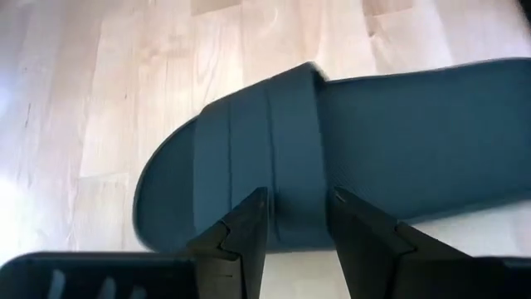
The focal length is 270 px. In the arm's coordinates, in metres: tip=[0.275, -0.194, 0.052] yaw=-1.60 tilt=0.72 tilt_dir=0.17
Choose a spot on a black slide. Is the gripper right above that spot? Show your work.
Black slide: at (413, 138)
Where the gripper would land: (294, 201)
Error right in the picture ~ 0.062 m
Error up in the picture ~ 0.036 m
Picture right, in the arm's axes = (cos(yaw), sin(yaw)) = (cos(-1.60), sin(-1.60)) = (-0.029, -1.000)
Picture up, in the arm's axes = (-sin(yaw), cos(yaw)) = (1.000, -0.029)
Move = error right * picture right + error up * picture up = 0.062 * (-0.029, -1.000) + 0.036 * (1.000, -0.029) = (0.034, -0.063) m
New position = tip + move = (0.275, -0.194) + (0.034, -0.063) = (0.309, -0.257) m
Length of the move = sqrt(0.034**2 + (-0.063)**2) = 0.072 m
Lined up (within 0.02 m)? 0.072 >= 0.02, so no
